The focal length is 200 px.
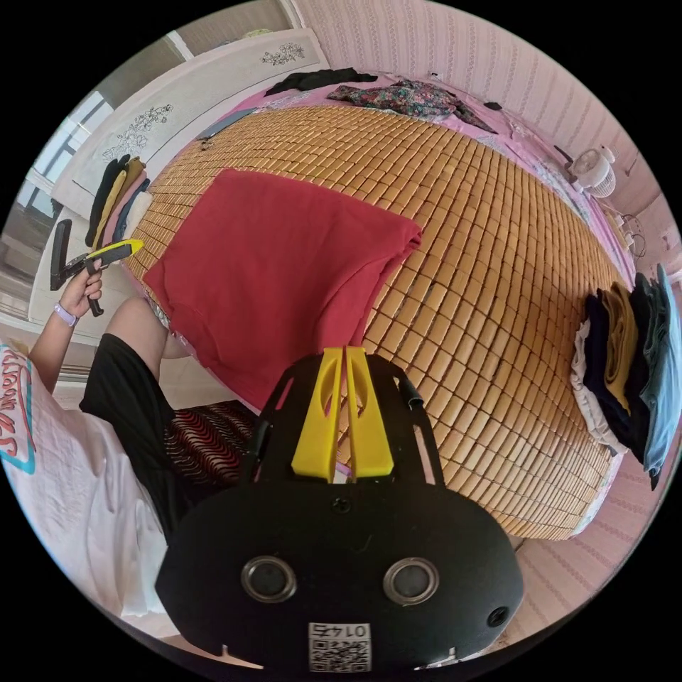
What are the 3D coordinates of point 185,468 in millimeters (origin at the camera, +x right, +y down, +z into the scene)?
(-310, 239, 276)

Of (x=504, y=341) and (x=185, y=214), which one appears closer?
(x=504, y=341)

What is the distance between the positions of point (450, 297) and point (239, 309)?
0.290m

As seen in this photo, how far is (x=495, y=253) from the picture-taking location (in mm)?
250

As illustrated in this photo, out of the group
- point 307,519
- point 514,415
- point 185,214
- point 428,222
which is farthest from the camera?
point 185,214

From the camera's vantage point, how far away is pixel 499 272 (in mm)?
245

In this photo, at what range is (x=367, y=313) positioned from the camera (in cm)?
25.2

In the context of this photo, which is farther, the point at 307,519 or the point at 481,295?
the point at 481,295

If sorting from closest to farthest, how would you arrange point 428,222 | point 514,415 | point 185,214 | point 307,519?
point 307,519 → point 514,415 → point 428,222 → point 185,214

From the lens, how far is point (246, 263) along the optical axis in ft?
0.815

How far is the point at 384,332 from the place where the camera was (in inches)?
9.99

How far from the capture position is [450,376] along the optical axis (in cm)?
23.7

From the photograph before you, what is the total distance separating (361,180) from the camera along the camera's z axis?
29.9 centimetres

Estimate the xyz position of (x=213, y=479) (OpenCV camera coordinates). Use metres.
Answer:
(-0.260, 0.267, 0.299)

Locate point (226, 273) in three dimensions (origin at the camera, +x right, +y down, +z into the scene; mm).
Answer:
(-170, -109, 254)

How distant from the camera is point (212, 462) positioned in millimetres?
332

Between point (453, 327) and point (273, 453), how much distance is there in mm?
259

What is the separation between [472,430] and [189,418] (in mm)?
582

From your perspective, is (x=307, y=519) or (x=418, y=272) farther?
(x=418, y=272)

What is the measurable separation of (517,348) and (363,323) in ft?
0.775

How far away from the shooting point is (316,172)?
313mm

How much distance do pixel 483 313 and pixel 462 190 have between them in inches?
10.15

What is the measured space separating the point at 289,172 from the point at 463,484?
0.648 meters
